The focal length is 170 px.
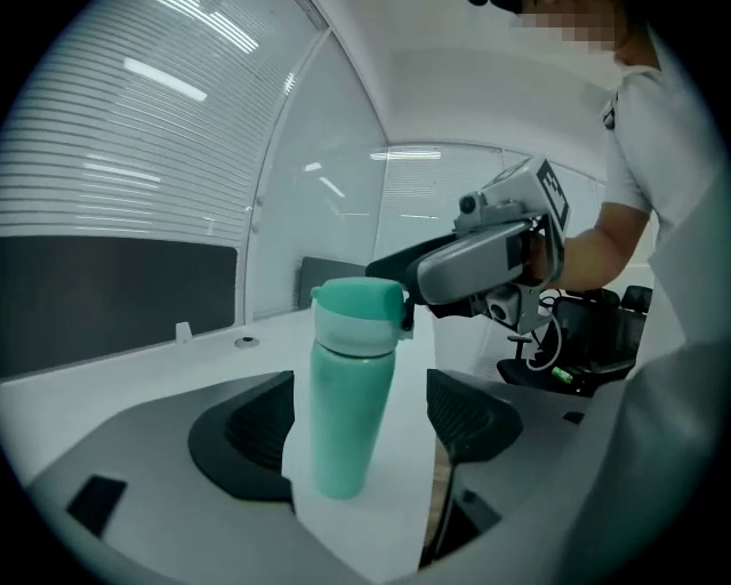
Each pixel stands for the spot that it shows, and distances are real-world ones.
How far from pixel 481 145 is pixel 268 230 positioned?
2.012 metres

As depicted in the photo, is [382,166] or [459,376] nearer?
[459,376]

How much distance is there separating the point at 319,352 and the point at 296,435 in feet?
0.662

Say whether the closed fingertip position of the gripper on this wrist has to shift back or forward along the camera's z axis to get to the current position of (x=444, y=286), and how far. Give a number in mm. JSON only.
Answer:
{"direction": "back", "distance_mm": 43}

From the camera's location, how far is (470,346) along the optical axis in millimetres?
1356

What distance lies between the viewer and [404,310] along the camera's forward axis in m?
0.106

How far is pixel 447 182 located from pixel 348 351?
182.5 centimetres

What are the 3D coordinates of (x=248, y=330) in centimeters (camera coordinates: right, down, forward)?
(-37.6, 13.1, 48.8)

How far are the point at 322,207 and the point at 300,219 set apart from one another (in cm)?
18.3

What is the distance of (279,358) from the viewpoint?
1.257 feet

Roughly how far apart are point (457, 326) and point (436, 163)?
1541 mm

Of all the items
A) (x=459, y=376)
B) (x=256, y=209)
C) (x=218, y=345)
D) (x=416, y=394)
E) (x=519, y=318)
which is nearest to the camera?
(x=459, y=376)

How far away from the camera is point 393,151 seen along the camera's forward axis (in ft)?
4.960

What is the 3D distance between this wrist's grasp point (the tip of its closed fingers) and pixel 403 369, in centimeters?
35.3

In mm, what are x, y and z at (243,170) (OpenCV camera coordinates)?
(-378, -374, 409)

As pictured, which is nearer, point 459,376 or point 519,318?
point 459,376

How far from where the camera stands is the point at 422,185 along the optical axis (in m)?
1.459

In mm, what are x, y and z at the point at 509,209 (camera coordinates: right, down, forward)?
(107, -60, 99)

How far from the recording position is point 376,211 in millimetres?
1552

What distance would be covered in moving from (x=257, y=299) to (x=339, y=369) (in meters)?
0.605

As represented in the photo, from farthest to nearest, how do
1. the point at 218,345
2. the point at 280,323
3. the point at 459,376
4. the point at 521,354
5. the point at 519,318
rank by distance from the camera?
the point at 521,354
the point at 280,323
the point at 218,345
the point at 519,318
the point at 459,376

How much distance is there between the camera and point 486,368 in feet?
4.325

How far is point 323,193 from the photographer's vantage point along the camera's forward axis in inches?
31.79

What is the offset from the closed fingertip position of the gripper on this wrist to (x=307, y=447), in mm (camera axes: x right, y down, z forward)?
(-85, 159, 69)

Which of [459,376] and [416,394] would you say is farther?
[416,394]

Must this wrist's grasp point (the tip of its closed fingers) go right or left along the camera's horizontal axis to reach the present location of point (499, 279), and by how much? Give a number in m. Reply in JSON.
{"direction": "right", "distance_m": 0.057}

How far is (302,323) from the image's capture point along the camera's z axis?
2.107ft
